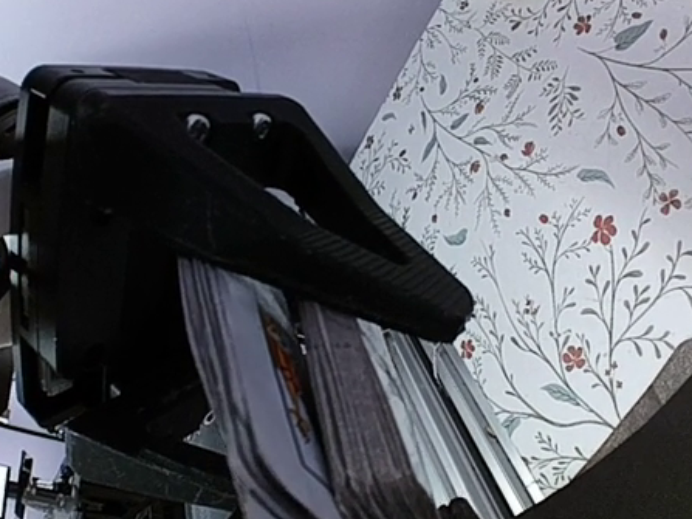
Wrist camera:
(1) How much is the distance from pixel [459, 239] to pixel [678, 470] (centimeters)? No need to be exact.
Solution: 24cm
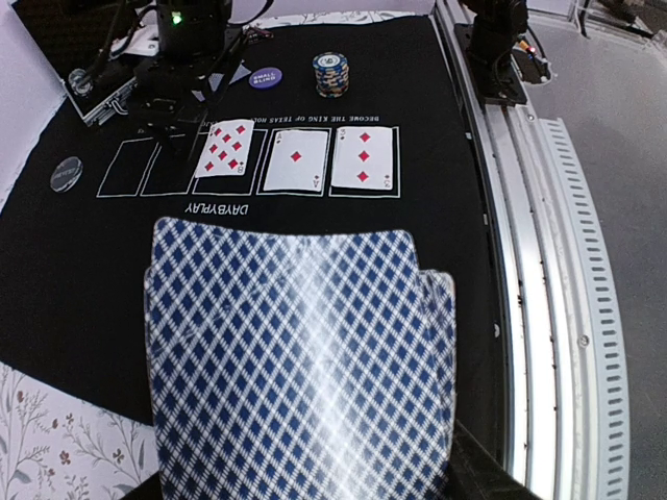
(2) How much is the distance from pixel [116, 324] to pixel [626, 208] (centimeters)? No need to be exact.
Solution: 58cm
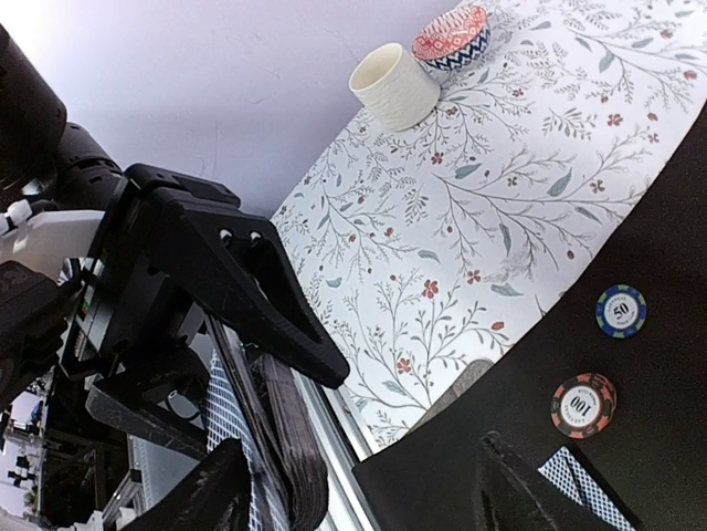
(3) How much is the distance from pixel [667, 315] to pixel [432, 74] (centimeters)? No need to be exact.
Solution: 41cm
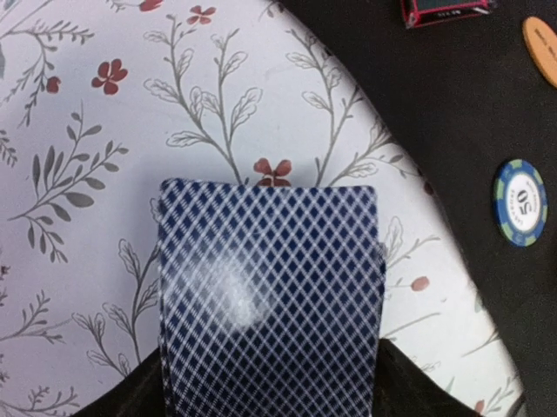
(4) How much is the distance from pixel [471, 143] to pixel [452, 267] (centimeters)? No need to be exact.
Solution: 5cm
